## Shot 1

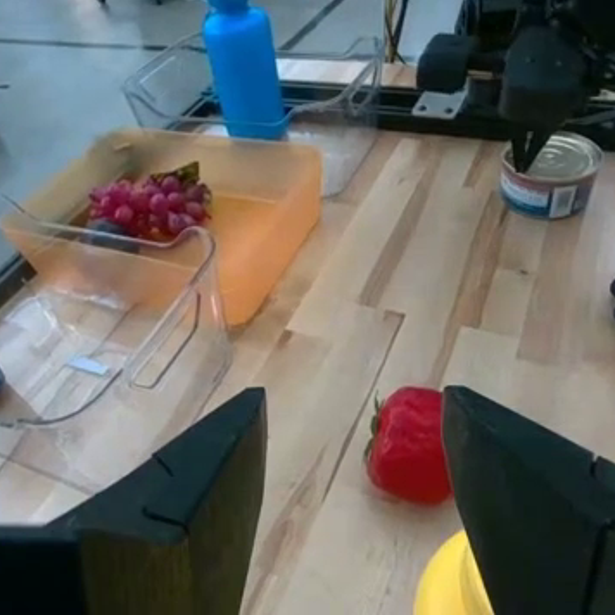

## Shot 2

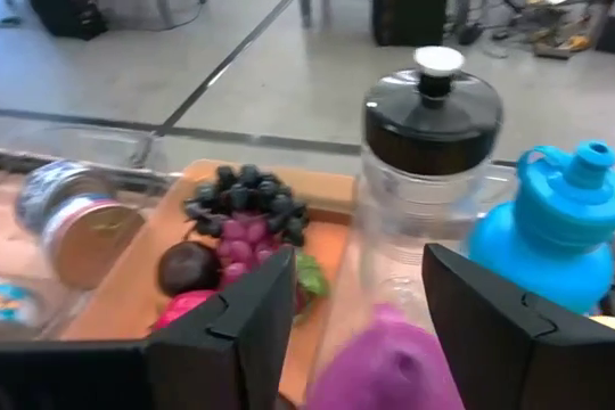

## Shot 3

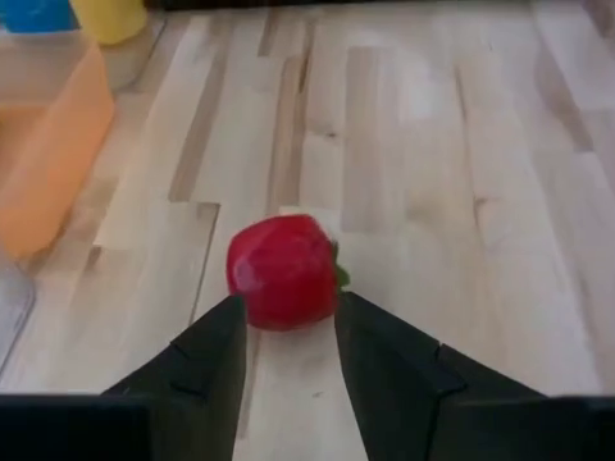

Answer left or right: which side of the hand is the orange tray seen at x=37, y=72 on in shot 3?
left
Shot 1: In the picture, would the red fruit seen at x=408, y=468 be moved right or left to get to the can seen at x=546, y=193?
right
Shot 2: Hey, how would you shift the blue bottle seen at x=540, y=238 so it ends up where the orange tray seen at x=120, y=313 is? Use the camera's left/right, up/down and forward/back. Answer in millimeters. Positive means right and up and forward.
(-278, -74, 118)
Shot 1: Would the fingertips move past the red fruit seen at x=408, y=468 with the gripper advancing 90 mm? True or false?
false
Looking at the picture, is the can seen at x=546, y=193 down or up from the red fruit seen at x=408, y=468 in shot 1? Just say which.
up
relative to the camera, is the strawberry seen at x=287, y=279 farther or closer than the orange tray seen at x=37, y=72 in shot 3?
closer
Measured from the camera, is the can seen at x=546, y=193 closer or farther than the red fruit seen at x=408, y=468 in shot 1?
farther
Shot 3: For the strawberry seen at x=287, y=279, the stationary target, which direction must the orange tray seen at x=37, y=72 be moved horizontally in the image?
right
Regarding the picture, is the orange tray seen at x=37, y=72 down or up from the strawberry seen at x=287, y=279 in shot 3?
up
